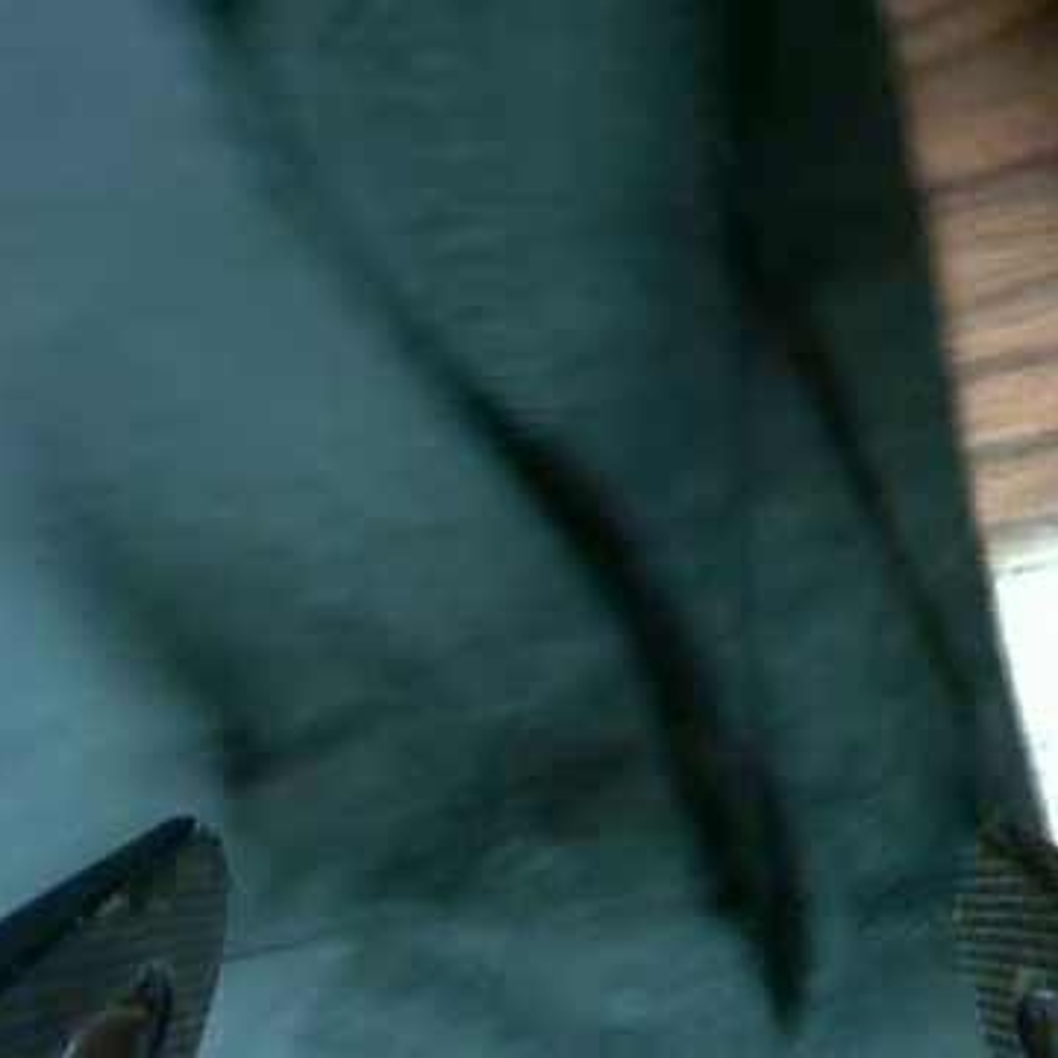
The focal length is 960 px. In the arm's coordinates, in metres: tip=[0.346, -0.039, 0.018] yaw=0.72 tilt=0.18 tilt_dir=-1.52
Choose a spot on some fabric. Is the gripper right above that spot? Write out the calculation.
Fabric: pixel (177, 295)
Spot straight below the gripper: (612, 709)
Gap right in the picture ~ -0.045 m
Gap up in the picture ~ 0.049 m
Picture right, in the arm's axes = (cos(yaw), sin(yaw)) = (cos(0.72), sin(0.72)) = (0.752, 0.659)
Picture up, in the arm's axes = (-sin(yaw), cos(yaw)) = (-0.659, 0.752)
Move = gap right * picture right + gap up * picture up = -0.045 * (0.752, 0.659) + 0.049 * (-0.659, 0.752) = (-0.066, 0.007) m
Target = tip + move = (0.346, -0.039) + (-0.066, 0.007) = (0.280, -0.032) m
Distance to move = sqrt((-0.066)**2 + 0.007**2) = 0.066 m
Lined up (within 0.02 m)? 0.066 >= 0.02, so no
